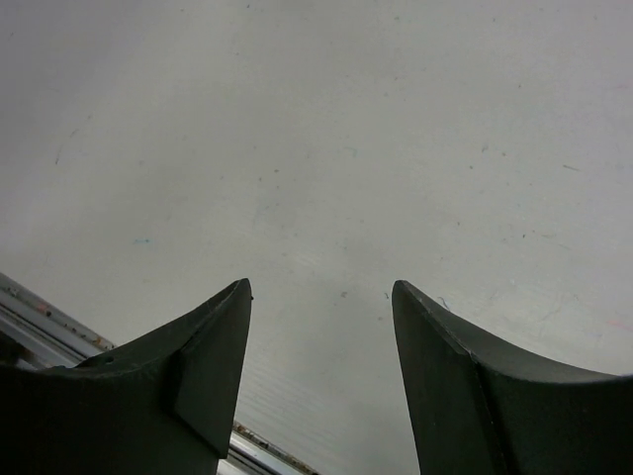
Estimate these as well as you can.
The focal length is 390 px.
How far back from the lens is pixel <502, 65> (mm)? Roughly 326 mm
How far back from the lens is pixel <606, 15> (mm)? Roughly 322 mm
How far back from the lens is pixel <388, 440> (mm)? Roughly 252 mm
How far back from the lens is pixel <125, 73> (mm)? Roughly 406 mm
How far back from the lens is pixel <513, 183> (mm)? Roughly 292 mm
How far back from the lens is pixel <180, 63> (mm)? Roughly 395 mm
